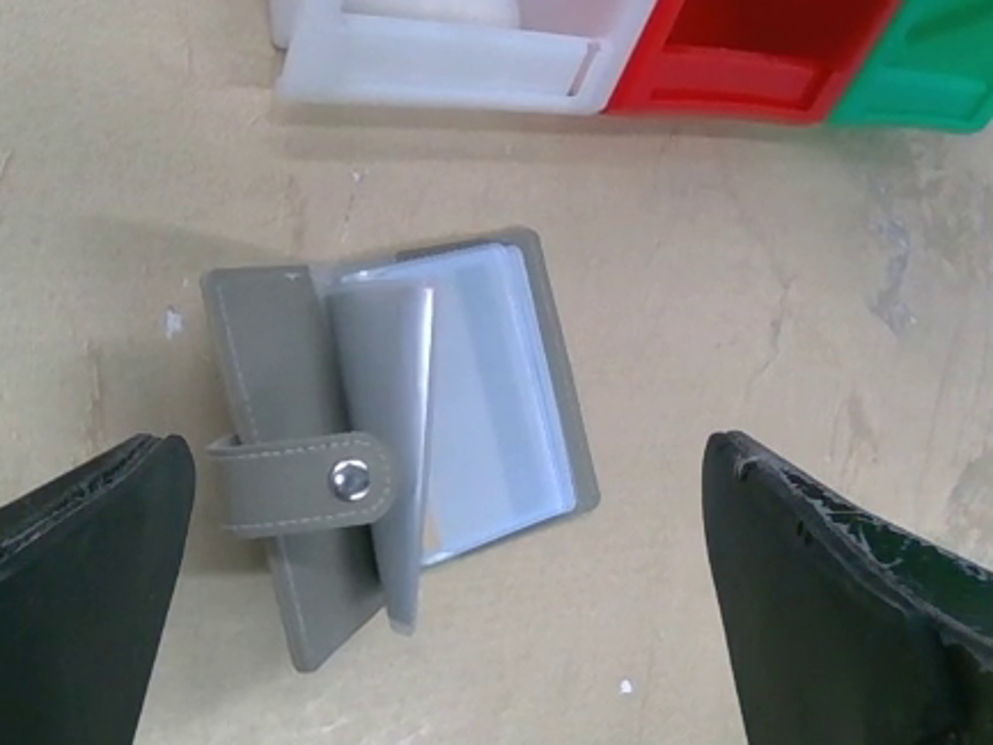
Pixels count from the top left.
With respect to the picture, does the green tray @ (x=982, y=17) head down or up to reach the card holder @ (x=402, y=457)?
down
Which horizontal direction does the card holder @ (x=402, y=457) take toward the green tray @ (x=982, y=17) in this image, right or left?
right
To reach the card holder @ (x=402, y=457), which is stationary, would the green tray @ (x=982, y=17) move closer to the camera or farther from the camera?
closer
